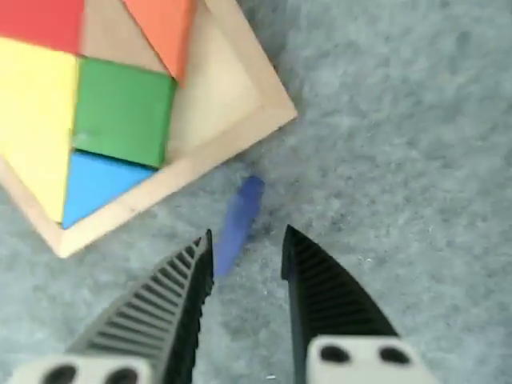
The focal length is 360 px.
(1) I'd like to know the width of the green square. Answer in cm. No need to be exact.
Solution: 4
